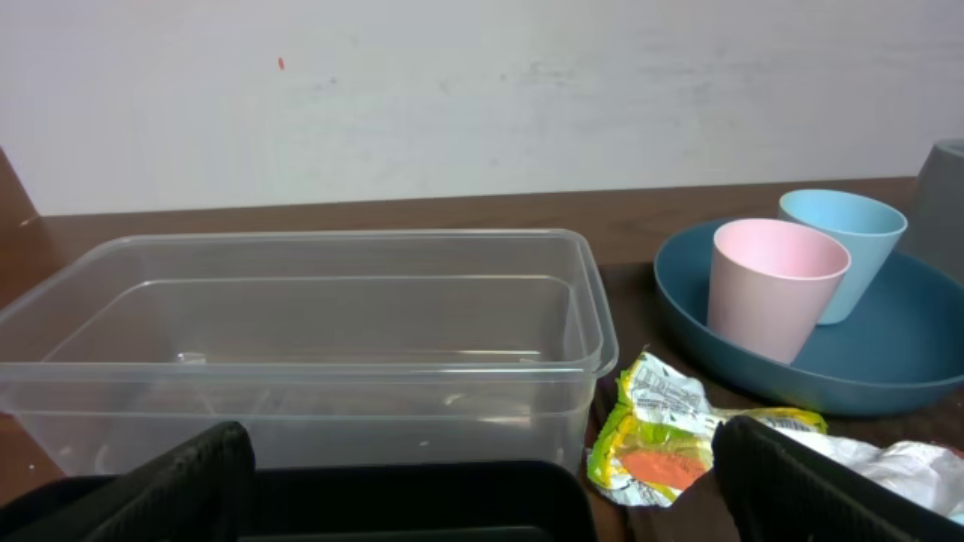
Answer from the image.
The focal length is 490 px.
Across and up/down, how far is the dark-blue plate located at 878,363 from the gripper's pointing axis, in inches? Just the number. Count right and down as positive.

[10.5, 5.0]

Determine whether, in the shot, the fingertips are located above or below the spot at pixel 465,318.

below

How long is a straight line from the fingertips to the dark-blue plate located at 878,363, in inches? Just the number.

14.0

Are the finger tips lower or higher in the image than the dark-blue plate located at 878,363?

lower

